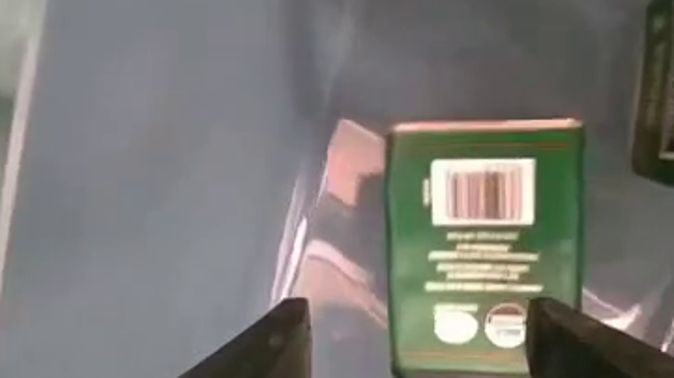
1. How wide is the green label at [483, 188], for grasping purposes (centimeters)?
Approx. 5.8 centimeters
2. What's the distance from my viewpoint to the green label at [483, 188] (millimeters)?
Approx. 181 millimeters
